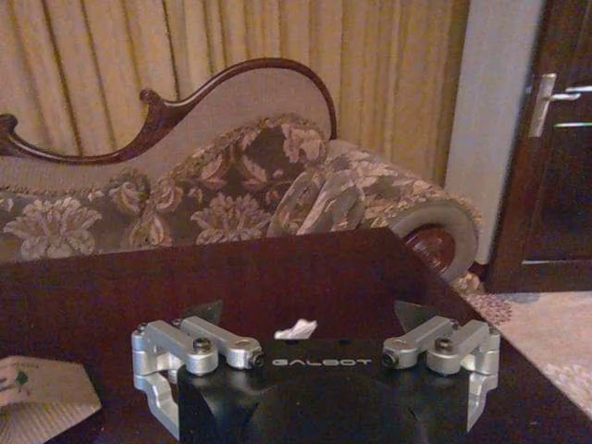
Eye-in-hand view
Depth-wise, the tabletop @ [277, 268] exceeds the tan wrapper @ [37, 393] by 0.21 meters.
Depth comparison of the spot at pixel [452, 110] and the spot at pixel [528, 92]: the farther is the spot at pixel [452, 110].
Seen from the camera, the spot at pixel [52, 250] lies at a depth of 1.33 meters.
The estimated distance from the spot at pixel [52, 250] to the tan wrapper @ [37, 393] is 1.27 meters.
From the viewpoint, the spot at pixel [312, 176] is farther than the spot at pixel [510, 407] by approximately 0.95 meters.
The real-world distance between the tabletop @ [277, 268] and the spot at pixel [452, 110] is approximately 2.29 meters.
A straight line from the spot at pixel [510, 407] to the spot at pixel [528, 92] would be 1.58 meters long.
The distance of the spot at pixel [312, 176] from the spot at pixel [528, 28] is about 1.09 meters.
